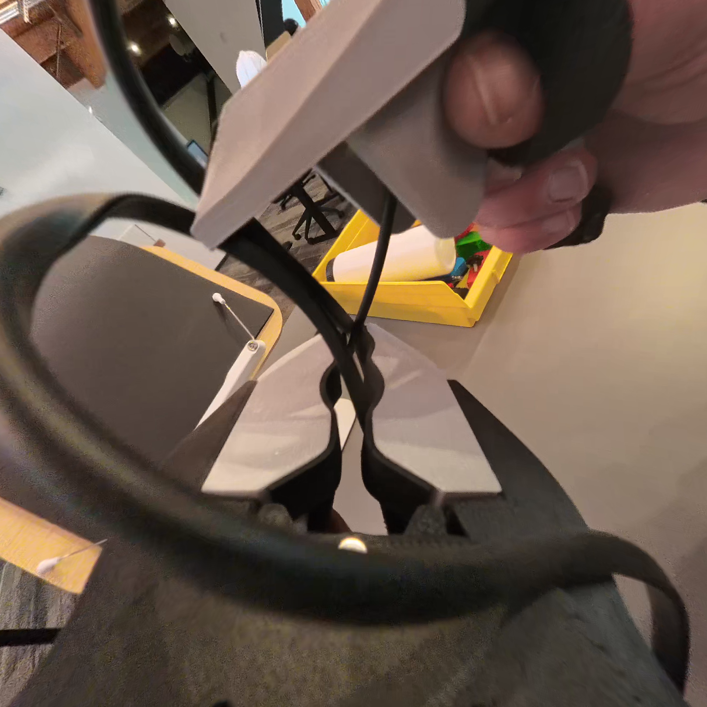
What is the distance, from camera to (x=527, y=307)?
1.200 feet

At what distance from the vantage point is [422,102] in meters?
0.07

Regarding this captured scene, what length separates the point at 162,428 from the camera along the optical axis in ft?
1.01

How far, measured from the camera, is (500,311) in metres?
0.39

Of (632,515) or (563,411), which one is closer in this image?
(632,515)

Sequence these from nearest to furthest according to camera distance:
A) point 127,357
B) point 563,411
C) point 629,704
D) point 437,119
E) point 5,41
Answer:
1. point 629,704
2. point 437,119
3. point 563,411
4. point 127,357
5. point 5,41

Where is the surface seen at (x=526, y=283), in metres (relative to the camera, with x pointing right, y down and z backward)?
(0.225, -0.091, -0.385)

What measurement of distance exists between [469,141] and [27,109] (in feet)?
17.15

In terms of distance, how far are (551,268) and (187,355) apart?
0.46m

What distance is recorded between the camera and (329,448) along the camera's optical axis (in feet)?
0.24

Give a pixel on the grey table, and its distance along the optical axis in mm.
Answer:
[573, 382], 290 mm

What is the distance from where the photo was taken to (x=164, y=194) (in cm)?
406.1

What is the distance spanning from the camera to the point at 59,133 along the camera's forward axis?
3291 mm

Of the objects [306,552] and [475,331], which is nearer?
[306,552]

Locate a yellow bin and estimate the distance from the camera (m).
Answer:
(401, 302), 0.420 m

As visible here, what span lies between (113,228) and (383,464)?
498.3 centimetres

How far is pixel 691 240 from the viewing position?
0.983ft

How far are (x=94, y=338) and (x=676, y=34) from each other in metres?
0.46

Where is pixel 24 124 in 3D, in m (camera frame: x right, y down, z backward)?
(-3.442, -2.395, -3.099)
